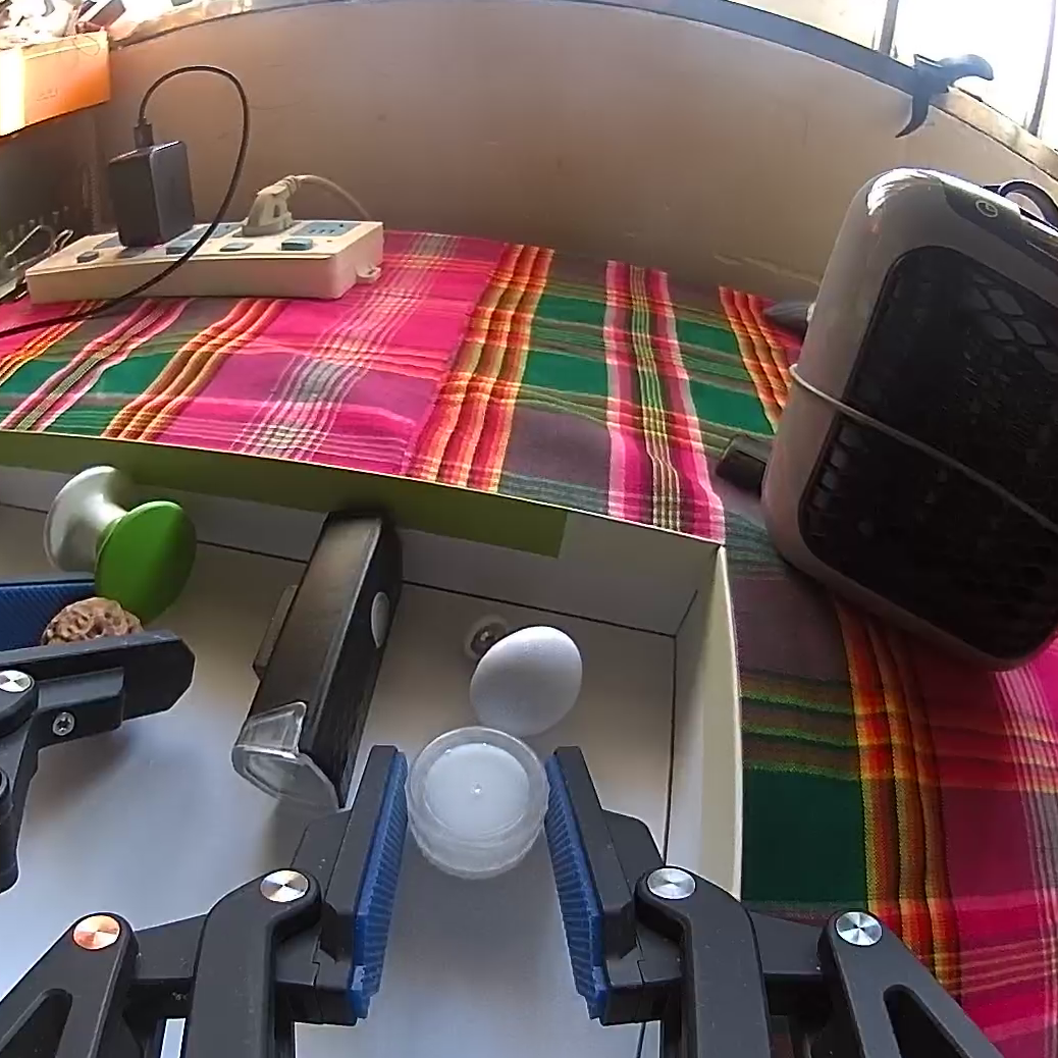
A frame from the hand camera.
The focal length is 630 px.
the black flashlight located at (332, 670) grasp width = 2.5cm.
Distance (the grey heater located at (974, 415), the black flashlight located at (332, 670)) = 16.2cm.
